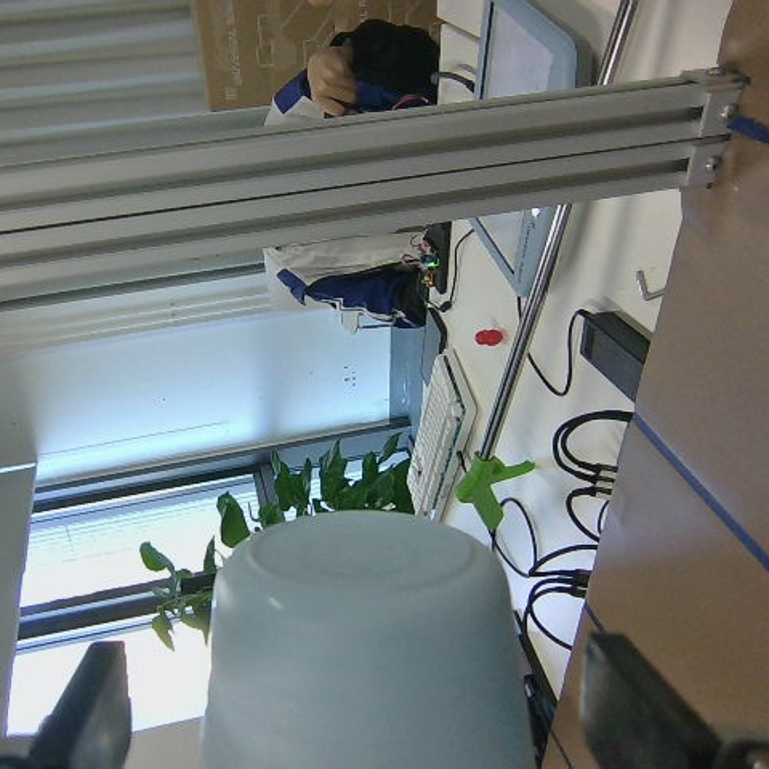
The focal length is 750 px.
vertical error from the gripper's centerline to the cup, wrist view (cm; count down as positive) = -2.2
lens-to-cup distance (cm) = 11.6
